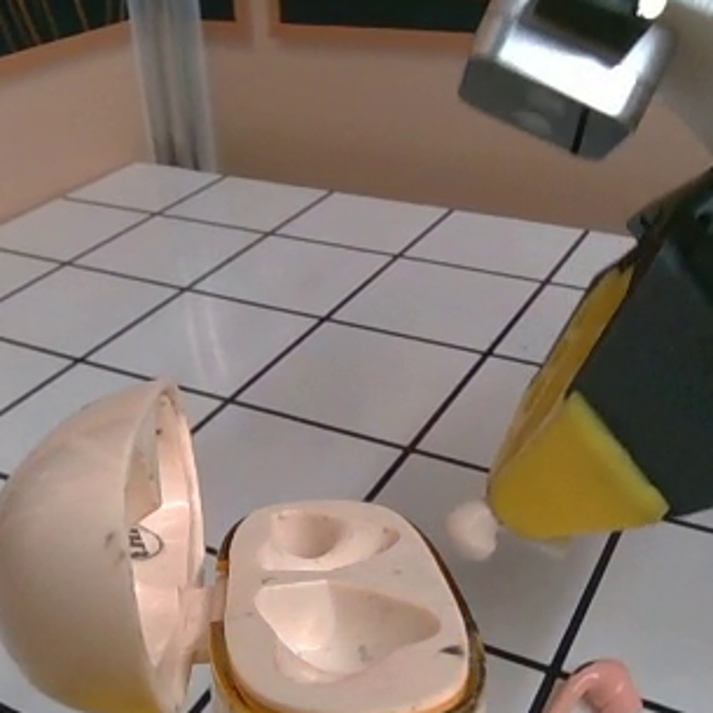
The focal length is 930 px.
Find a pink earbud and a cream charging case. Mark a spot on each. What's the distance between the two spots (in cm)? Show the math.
Pink earbud: at (599, 683), depth: about 29.6 cm
Cream charging case: at (335, 634), depth: about 8.4 cm
Gap across the image: about 10.5 cm
Depth gap = 29.6 - 8.4 = 21.2 cm
Distance = sqrt(gap across the image^2 + depth gap^2) = sqrt(10.5^2 + 21.2^2) = 23.7 cm
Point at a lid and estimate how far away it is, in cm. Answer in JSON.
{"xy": [97, 524], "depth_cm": 6.7}
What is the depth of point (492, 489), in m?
0.215
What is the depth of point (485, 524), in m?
0.235
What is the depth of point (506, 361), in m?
0.493
